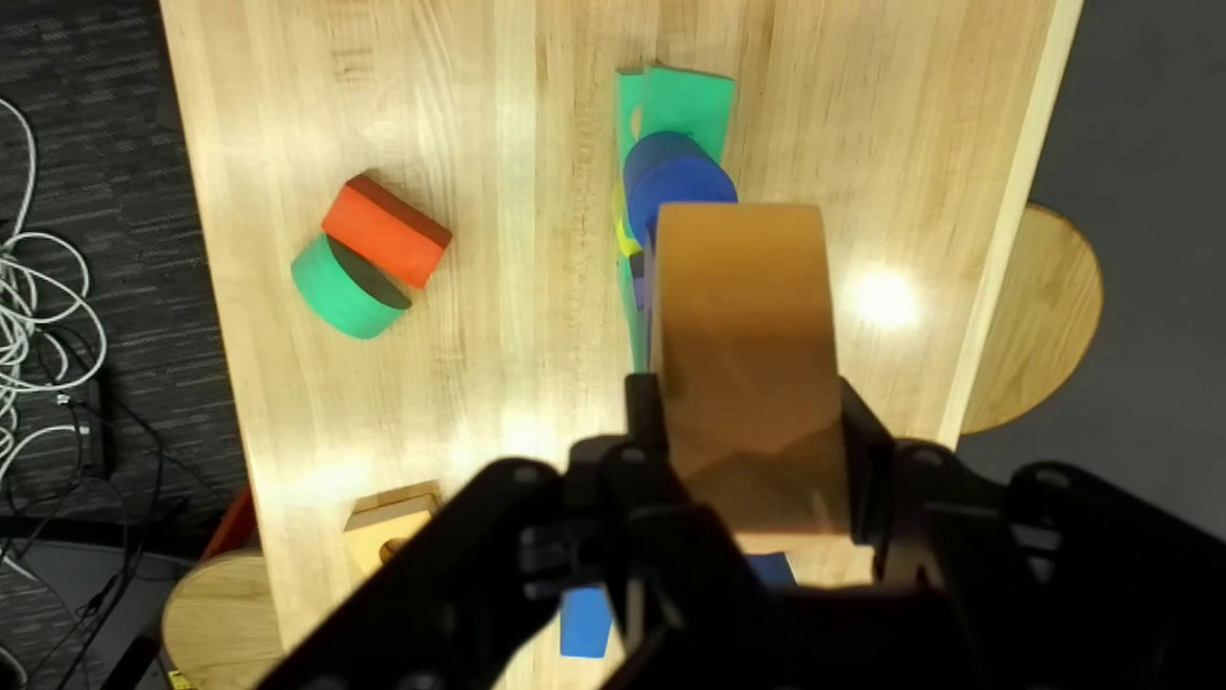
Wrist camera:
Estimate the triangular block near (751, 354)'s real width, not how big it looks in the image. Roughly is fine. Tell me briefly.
The physical width of the triangular block near (751, 354) comes out to 4 cm.
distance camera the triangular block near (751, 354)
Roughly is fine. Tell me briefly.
From the viewpoint of this photo, the triangular block near (751, 354) is 16 cm away.
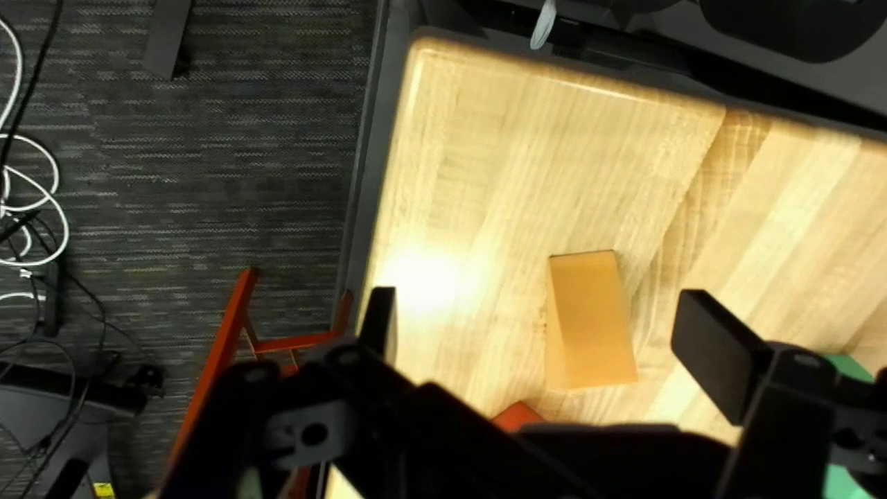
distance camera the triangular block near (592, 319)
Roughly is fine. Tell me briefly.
From the viewpoint of this photo, the triangular block near (592, 319) is 28 cm away.
